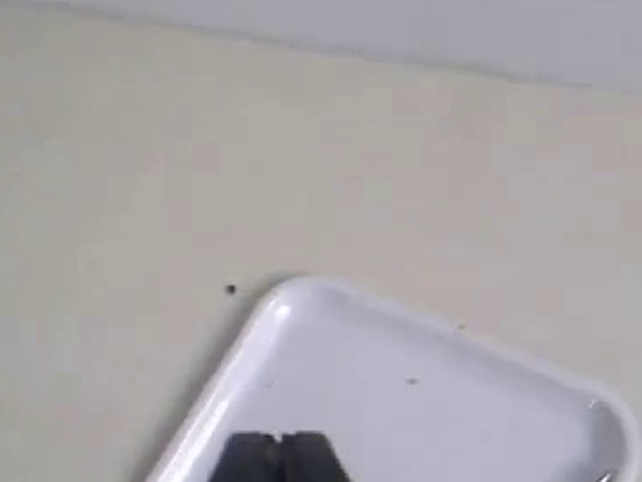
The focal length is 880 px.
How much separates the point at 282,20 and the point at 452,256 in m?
0.205

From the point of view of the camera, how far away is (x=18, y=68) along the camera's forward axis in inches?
24.73

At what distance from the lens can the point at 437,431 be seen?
41.6 cm

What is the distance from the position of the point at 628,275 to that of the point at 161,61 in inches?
13.25

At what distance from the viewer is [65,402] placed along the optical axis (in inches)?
18.47

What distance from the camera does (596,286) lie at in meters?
0.440

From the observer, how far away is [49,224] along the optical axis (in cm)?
54.2

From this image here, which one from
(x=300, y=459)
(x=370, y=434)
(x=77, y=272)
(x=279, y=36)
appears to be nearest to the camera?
(x=300, y=459)

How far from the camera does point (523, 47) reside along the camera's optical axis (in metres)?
0.500

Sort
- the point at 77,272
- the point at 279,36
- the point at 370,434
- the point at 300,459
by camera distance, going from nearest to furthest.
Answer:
the point at 300,459
the point at 370,434
the point at 77,272
the point at 279,36

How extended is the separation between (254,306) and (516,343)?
13.9cm

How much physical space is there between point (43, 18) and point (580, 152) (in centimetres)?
40.4

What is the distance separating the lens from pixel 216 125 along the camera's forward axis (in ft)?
1.833

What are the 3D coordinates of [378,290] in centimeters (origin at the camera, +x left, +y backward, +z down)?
(-3.0, -46.5, 2.6)

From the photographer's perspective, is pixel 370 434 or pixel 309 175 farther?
pixel 309 175

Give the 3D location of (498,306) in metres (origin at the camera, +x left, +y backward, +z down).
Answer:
(-0.089, -0.445, 0.033)

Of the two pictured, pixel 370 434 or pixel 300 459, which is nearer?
pixel 300 459

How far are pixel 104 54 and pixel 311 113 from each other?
171 mm

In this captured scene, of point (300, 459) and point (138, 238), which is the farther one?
point (138, 238)

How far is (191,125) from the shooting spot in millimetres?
562

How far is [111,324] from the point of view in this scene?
0.492m

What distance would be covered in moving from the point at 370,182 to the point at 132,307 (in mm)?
153

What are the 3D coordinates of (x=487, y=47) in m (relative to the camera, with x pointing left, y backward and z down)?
(-0.095, -0.513, -0.111)
